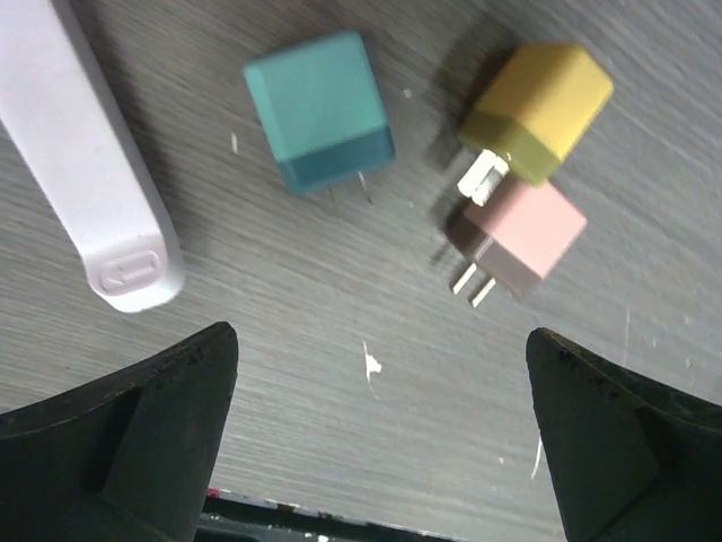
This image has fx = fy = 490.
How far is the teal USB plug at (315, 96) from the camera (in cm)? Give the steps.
Real span ≈ 4.4 cm
Edges: (299, 45), (343, 179)
Apparent span = sqrt((343 - 299)^2 + (179 - 45)^2) = 141 px
Depth = focal length * real span / apparent span = 490 * 4.4 / 141 = 15.3 cm
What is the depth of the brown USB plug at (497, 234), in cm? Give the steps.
Real span ≈ 4.5 cm
Edges: (467, 208), (545, 276)
Apparent span = sqrt((545 - 467)^2 + (276 - 208)^2) = 103 px
Depth = focal length * real span / apparent span = 490 * 4.5 / 103 = 21.4 cm
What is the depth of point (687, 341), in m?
0.29
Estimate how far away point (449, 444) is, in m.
0.28
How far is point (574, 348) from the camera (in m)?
0.12
